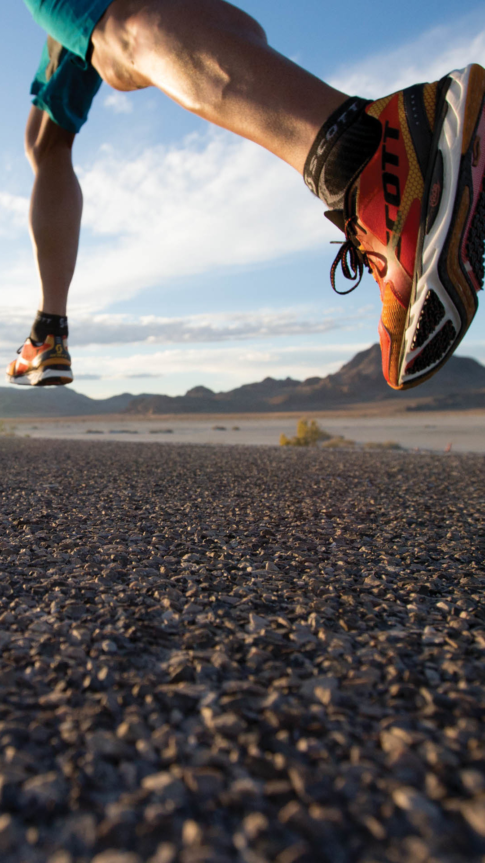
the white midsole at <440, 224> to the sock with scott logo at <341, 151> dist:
105 mm
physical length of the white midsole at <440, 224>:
274 mm
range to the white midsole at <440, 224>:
550 mm
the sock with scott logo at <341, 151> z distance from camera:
550 mm
